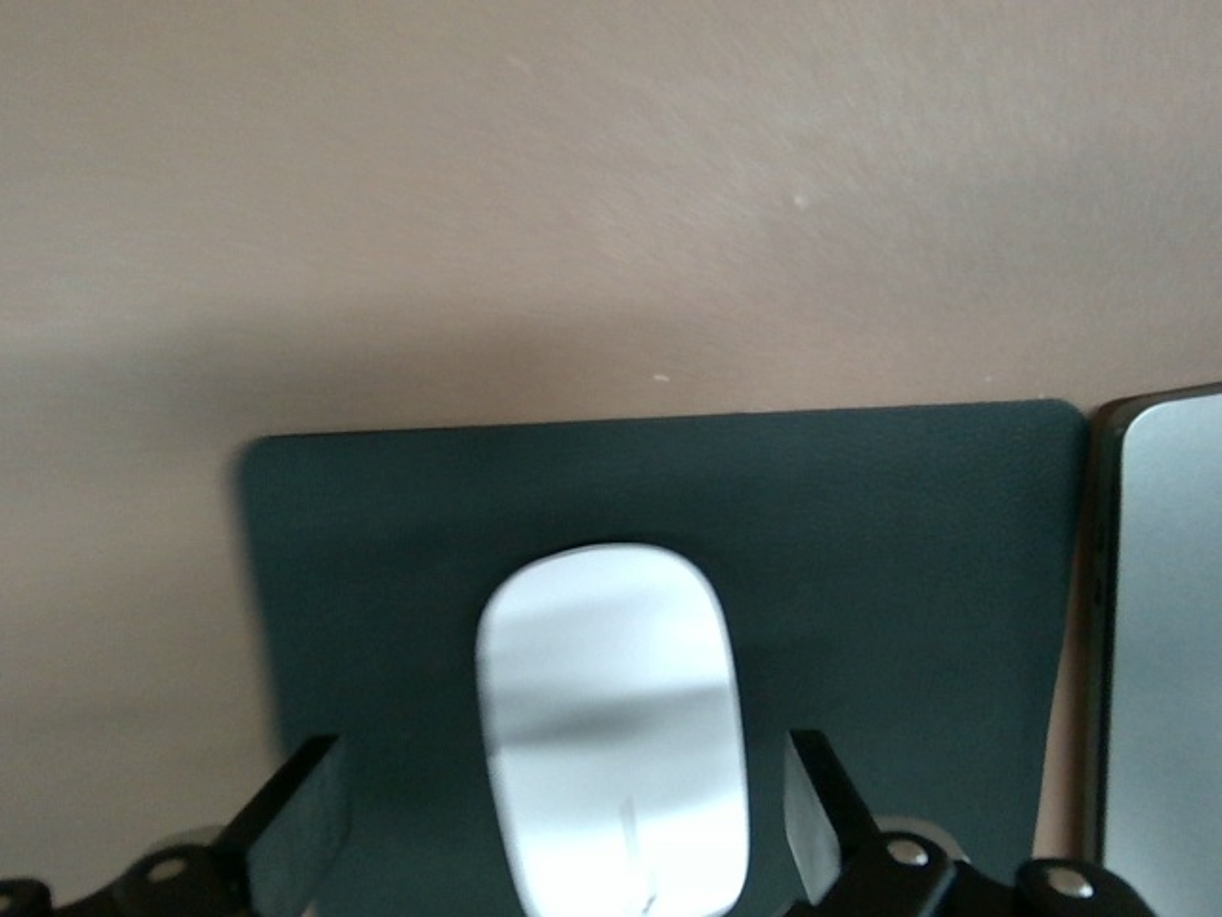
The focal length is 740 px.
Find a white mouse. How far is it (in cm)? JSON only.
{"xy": [608, 715], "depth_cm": 17.1}
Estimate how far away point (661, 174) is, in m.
0.162
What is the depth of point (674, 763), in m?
0.174
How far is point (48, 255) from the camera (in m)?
0.156
